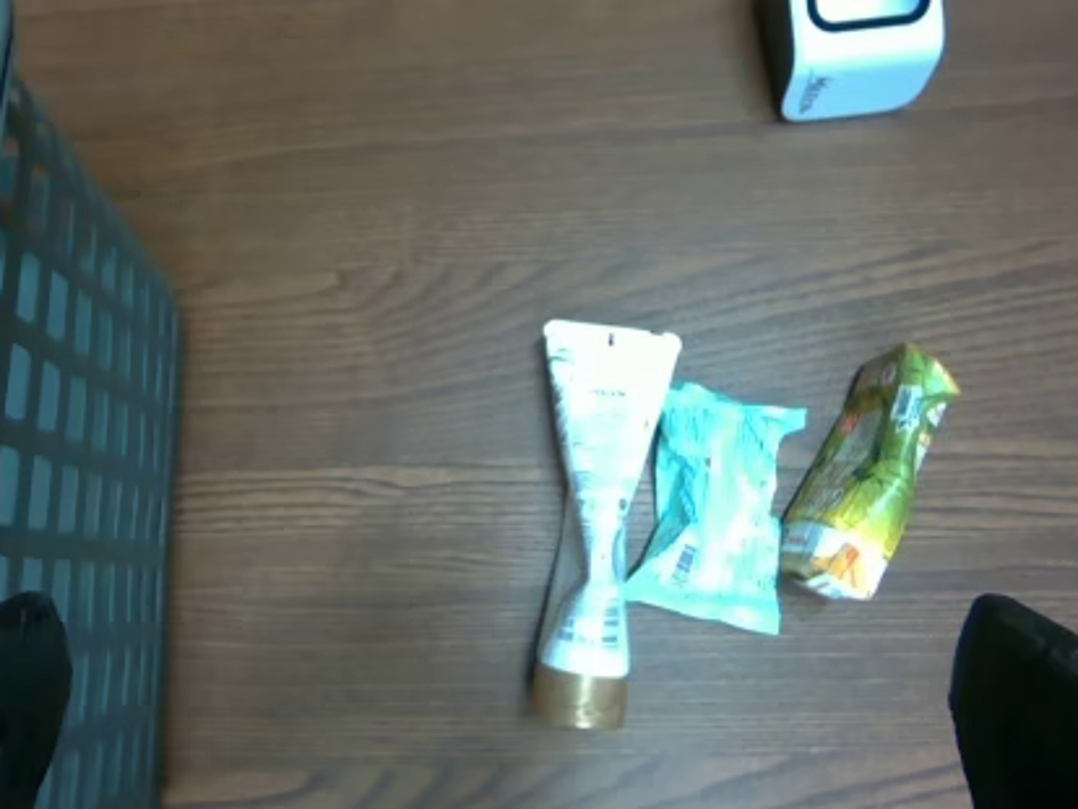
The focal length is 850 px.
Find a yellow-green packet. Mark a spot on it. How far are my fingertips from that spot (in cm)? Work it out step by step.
Where the fingertips would meet: at (487, 642), depth ≈ 9.5 cm
Yellow-green packet: at (852, 500), depth ≈ 42.5 cm
Forward = object depth − fingertip depth = 42.5 − 9.5 = 33.0 cm
Right of the fingertips ≈ 18.1 cm
Down from the fingertips ≈ 4.6 cm
Straight-line distance = √(forward² + right² + down²) = √(33.0² + 18.1² + 4.6²) = 37.9 cm
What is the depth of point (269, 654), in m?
0.469
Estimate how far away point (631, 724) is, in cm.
45.1
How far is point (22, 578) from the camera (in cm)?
29.1
